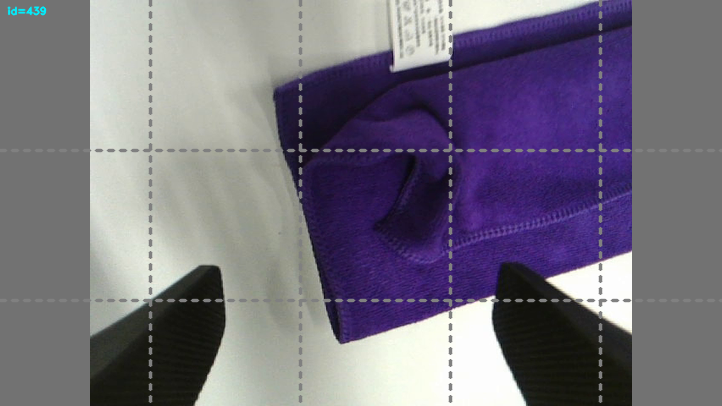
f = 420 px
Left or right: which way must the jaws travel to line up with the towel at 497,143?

right

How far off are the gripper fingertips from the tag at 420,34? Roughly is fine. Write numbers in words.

twelve centimetres

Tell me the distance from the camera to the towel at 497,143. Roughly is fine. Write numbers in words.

nineteen centimetres

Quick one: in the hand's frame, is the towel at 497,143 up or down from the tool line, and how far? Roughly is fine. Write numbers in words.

up two centimetres

